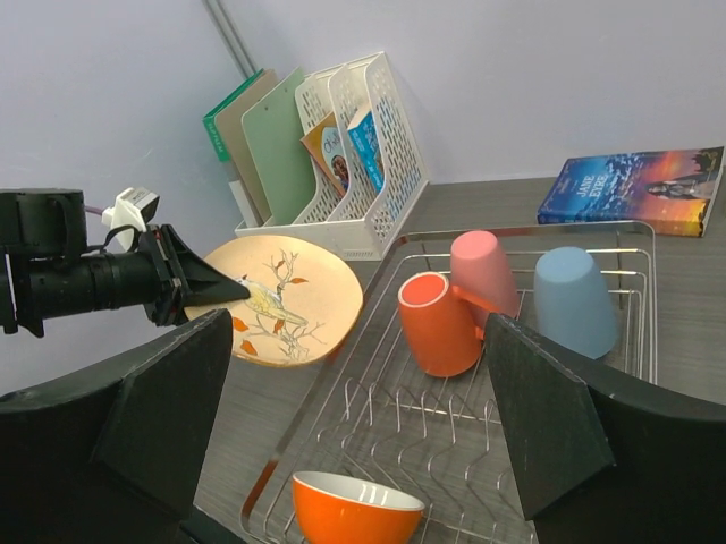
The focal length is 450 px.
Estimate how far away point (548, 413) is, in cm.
9.9
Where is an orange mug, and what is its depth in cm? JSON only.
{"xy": [442, 333], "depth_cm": 47.6}
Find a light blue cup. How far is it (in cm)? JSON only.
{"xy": [573, 305], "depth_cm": 41.8}
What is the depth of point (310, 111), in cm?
86.5
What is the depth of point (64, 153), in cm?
69.9
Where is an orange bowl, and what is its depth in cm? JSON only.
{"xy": [338, 509], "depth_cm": 33.1}
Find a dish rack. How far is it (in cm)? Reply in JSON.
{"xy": [377, 419], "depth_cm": 53.7}
